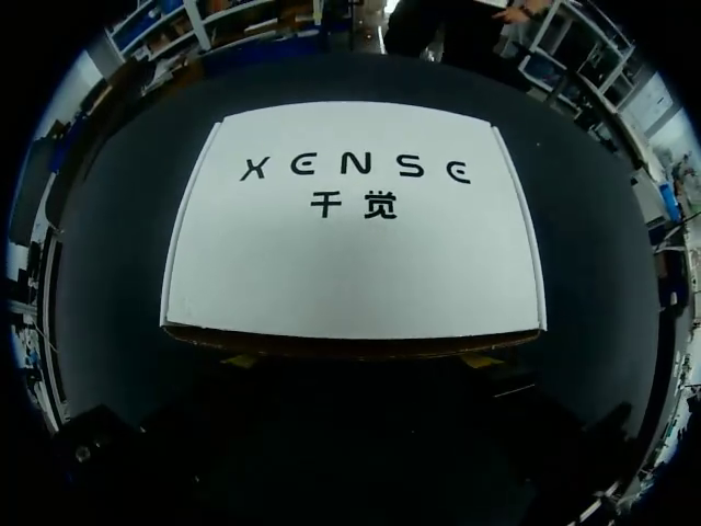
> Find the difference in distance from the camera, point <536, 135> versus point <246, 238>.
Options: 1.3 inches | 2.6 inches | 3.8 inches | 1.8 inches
3.8 inches
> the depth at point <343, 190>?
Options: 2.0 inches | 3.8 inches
3.8 inches
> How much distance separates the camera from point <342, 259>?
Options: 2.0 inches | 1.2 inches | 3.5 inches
3.5 inches
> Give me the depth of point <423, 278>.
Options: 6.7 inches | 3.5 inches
3.5 inches
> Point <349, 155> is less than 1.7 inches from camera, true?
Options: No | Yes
No
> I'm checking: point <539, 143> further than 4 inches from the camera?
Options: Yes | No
Yes
